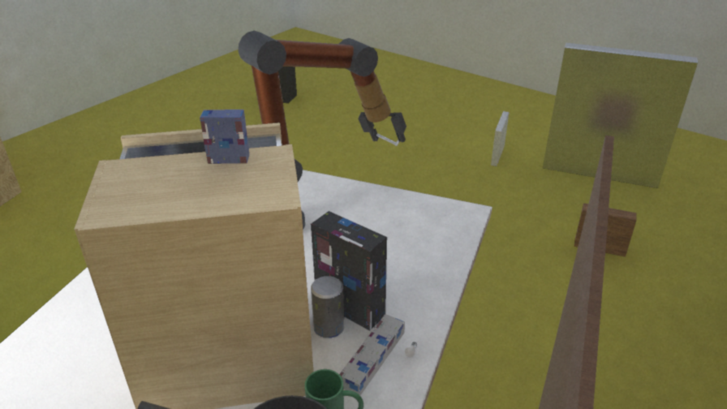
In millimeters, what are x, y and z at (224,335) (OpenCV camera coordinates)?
(-237, 224, 1049)

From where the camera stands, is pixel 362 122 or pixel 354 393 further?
pixel 362 122

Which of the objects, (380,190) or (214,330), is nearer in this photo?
(214,330)

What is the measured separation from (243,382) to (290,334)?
0.142 meters

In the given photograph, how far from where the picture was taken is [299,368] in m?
1.126

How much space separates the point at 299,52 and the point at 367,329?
626 millimetres

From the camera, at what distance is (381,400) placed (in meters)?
1.162

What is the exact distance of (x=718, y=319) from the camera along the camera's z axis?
8.250 feet

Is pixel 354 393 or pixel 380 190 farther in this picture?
pixel 380 190

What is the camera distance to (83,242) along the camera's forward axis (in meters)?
0.898

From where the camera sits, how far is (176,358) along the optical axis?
106.0cm

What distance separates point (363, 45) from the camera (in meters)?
1.477

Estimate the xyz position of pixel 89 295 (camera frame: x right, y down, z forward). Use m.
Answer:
(-0.626, 0.208, 1.404)

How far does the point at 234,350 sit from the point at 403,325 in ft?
1.228

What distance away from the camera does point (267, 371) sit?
3.661 feet

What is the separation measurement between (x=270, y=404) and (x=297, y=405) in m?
0.047

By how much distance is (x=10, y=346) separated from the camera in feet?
4.193
